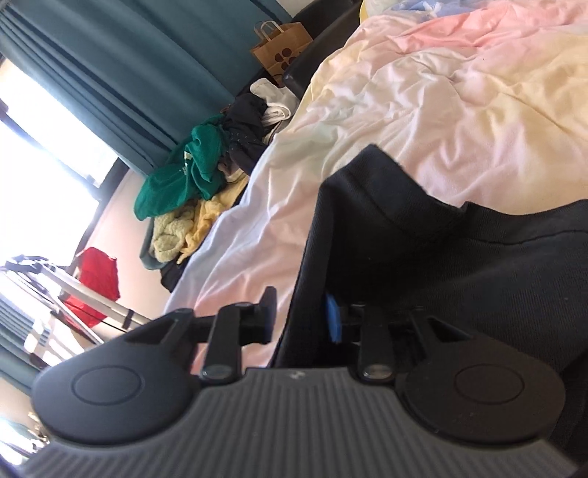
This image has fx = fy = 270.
1. Could you estimate how far pixel x=494, y=135 is from the camera in mm? Return JSON.
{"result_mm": 186}
2. Which is nearer to us in this shot, pixel x=344, y=86 or pixel x=326, y=42? Return JSON.
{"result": "pixel x=344, y=86"}
3. Which is closer to where the photo was taken from, pixel x=530, y=224 or pixel x=389, y=114? Return JSON.
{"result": "pixel x=530, y=224"}
4. How far away from the viewer does pixel x=252, y=359 sit in mm? Return JSON.
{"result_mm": 233}
5. For this image, determine the depth of pixel x=268, y=350. Measure in mm. Return JSON.
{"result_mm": 231}
6. Pixel x=268, y=350 and pixel x=252, y=359: distance in mm? Return JSON.
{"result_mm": 19}
